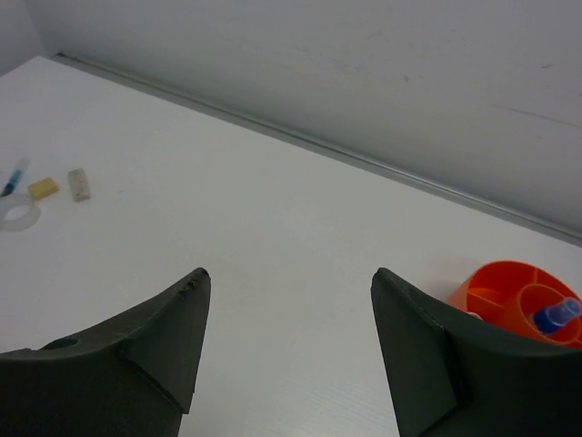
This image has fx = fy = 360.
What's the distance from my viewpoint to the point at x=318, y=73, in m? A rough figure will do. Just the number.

0.59

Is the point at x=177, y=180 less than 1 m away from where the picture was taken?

Yes.

